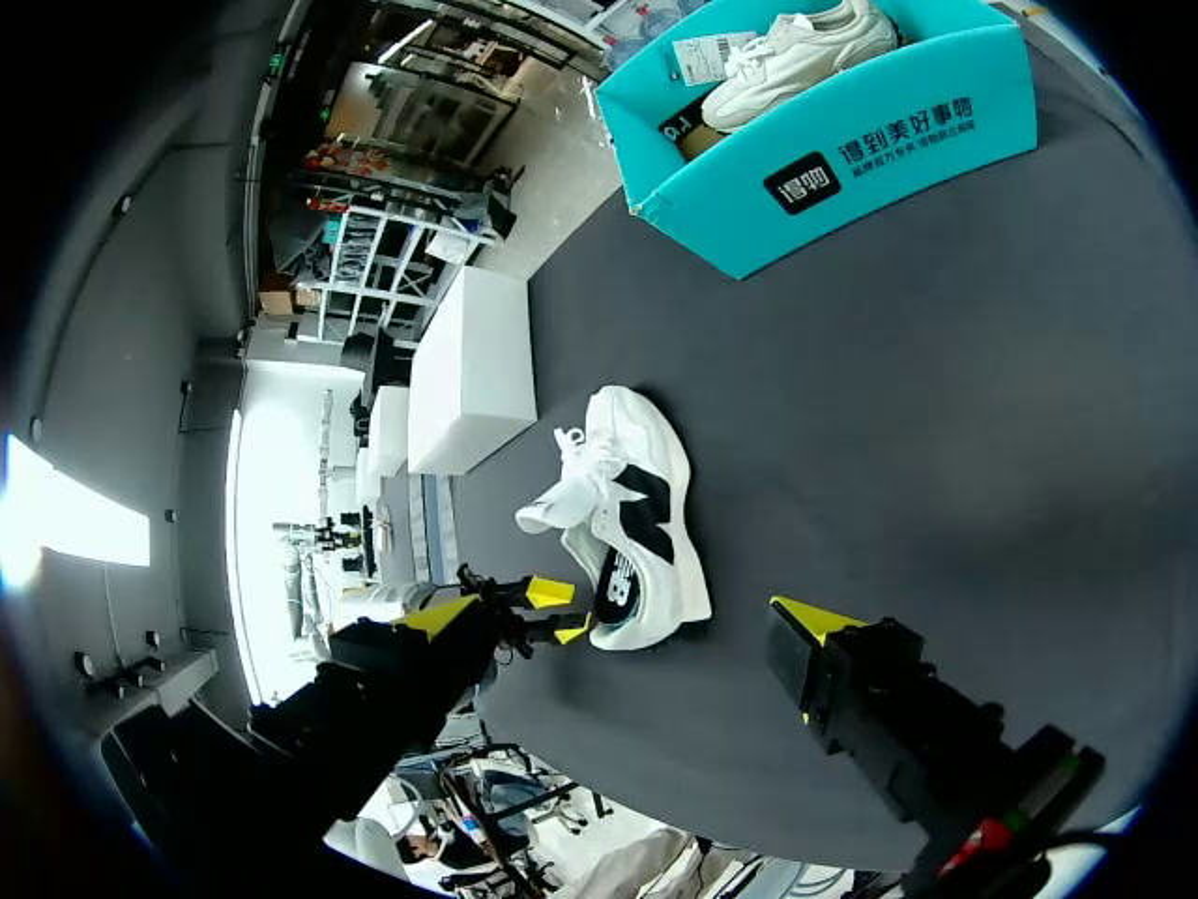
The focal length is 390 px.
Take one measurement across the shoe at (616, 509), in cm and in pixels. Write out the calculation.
True size: about 24.2 cm
Edges: (567, 430), (686, 621)
Apparent size = sqrt((686 - 567)^2 + (621 - 430)^2) = 225 px
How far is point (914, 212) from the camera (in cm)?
22.8
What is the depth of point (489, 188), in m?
2.79
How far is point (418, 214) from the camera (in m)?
2.48
